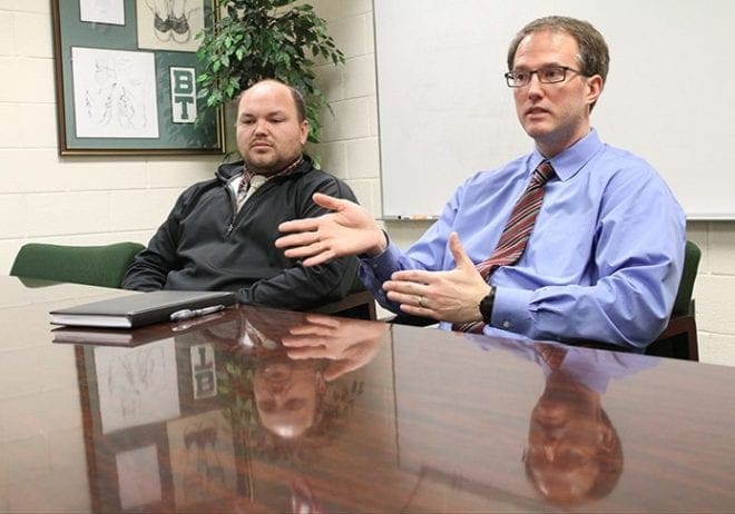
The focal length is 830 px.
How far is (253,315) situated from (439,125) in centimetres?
227

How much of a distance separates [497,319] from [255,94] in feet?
4.90

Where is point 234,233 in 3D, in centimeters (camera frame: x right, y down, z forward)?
(-42, -8, 261)

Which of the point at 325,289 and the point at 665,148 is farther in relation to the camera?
the point at 665,148

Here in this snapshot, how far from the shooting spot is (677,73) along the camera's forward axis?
2756 mm

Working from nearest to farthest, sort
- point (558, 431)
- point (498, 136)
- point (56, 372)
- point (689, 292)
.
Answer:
point (558, 431) < point (56, 372) < point (689, 292) < point (498, 136)

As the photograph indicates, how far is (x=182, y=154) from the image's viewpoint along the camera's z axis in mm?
4137

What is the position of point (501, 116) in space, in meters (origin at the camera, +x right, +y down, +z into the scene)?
(0.54, -0.57, 3.34)

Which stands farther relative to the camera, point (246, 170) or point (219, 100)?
point (219, 100)

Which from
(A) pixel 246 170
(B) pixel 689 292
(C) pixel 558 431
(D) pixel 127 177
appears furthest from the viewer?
(D) pixel 127 177

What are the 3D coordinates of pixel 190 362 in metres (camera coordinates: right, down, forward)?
(-0.23, 0.14, 1.09)

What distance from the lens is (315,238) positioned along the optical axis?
1.66m

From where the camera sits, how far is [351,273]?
237 cm

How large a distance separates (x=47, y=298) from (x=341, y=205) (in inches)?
27.6

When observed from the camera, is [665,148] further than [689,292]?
Yes

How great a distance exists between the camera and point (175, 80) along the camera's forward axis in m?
4.09

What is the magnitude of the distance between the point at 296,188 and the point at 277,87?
0.42 metres

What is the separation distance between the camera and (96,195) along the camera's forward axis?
389 cm

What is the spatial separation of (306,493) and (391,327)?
71 cm

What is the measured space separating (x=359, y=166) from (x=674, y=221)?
7.93 ft

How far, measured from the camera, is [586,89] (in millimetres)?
1977

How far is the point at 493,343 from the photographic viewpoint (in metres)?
1.13

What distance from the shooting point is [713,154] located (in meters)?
2.67
